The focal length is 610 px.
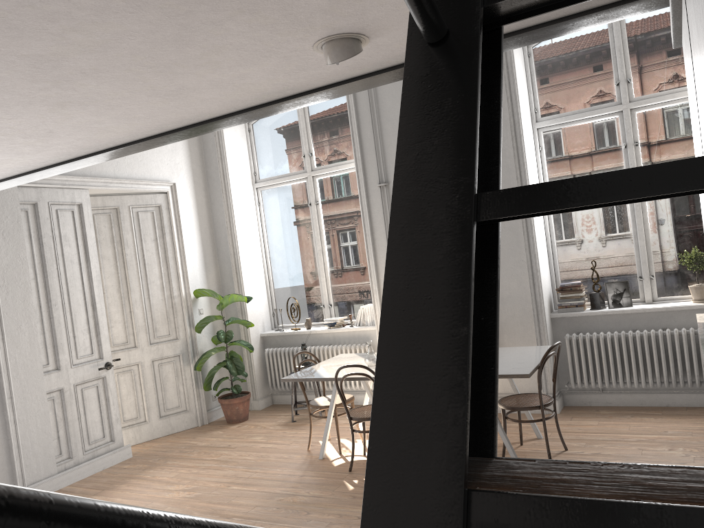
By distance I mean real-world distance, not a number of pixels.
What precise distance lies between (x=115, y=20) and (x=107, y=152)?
1571 mm

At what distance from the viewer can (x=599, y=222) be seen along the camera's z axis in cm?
613

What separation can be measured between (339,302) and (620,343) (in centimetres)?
327

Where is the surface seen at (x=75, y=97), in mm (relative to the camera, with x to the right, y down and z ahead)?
(-967, -599, 2131)

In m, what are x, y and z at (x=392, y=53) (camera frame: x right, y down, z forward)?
(0.14, -0.74, 2.10)

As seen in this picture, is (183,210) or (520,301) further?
(183,210)

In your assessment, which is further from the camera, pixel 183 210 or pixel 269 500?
pixel 183 210

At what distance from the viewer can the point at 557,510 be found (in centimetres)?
40

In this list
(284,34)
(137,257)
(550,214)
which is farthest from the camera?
(137,257)

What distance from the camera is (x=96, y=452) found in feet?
19.8

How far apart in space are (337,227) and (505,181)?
2312 millimetres

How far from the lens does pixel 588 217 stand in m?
6.18

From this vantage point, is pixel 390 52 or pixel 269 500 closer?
pixel 390 52

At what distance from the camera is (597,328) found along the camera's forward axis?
5997 mm

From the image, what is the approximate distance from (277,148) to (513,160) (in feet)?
10.6

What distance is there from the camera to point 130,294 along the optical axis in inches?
271

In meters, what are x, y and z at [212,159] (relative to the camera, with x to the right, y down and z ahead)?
(-1.78, -1.39, 7.77)

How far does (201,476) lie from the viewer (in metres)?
5.48

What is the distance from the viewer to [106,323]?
631cm

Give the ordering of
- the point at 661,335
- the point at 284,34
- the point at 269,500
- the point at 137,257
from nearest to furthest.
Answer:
the point at 284,34, the point at 269,500, the point at 661,335, the point at 137,257

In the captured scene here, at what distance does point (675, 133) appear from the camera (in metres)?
5.75

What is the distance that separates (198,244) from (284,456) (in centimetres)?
305

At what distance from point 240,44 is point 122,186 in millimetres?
5275
